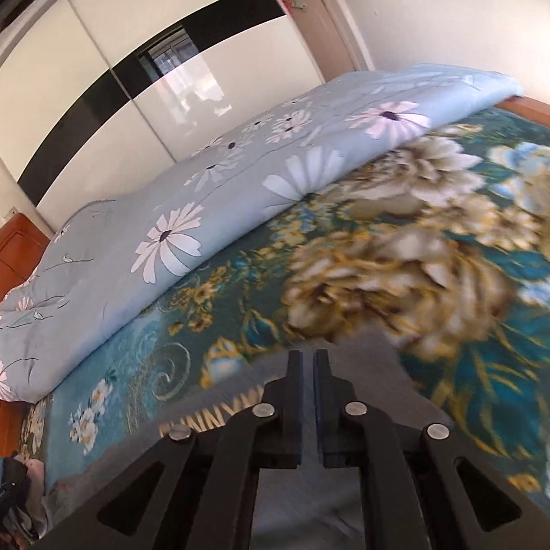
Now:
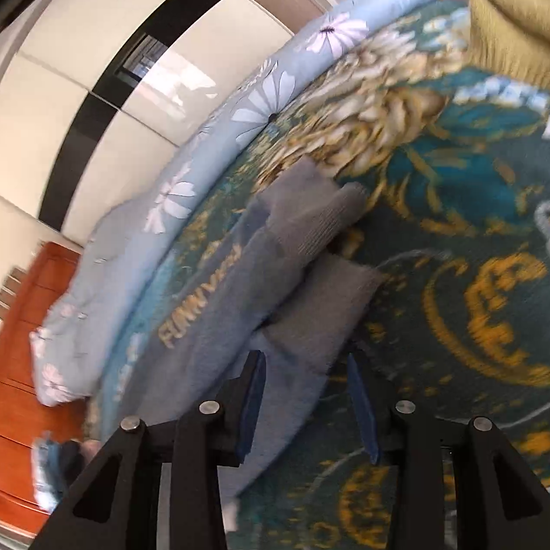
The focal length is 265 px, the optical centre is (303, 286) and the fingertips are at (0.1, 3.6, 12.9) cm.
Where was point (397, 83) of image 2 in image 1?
[466, 237]
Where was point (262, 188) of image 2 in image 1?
[300, 309]
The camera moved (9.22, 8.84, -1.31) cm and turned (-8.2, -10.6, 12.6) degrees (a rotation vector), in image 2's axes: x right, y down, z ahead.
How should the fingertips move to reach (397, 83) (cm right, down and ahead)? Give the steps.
In image 1: (466, 237)
Lens distortion: large, but it mostly cancels out here
Without the rotation = (466, 237) rotated by (8.2, 10.6, -12.6) degrees = (531, 138)
Disparity in x = 531 - 397 = 134 px
Pixels from centre = 531 - 303 = 228 px
Depth = (focal length × move right - pixels from centre × move ahead) / disparity = (265 × 9.22 - 228 × (-1.31)) / 134 = (2443.3 - (-298.68)) / 134 = 2741.98 / 134 = 20.5 cm
Right of the camera ≈ 10.0 cm
Down from the camera ≈ -21.4 cm
Offset = (right, down, depth) - fingertips = (10.0, -21.4, 20.5) - (0.1, 3.6, 12.9) = (9.9, -25.0, 7.6) cm
Is that point where the fingertips would close? no
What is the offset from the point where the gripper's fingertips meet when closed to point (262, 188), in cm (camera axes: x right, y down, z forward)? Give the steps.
In image 1: (300, 309)
Lens distortion: small
Without the rotation = (300, 309) rotated by (8.2, 10.6, -12.6) degrees = (350, 266)
Disparity in x = 350 - 262 = 88 px
Pixels from centre = 350 - 303 = 47 px
Depth = (focal length × move right - pixels from centre × move ahead) / disparity = (265 × 9.22 - 47 × (-1.31)) / 88 = (2443.3 - (-61.57)) / 88 = 2504.87 / 88 = 28.5 cm
Right of the camera ≈ -4.6 cm
Down from the camera ≈ -11.1 cm
Offset = (right, down, depth) - fingertips = (-4.6, -11.1, 28.5) - (0.1, 3.6, 12.9) = (-4.7, -14.7, 15.6) cm
Is that point where the fingertips would close? no
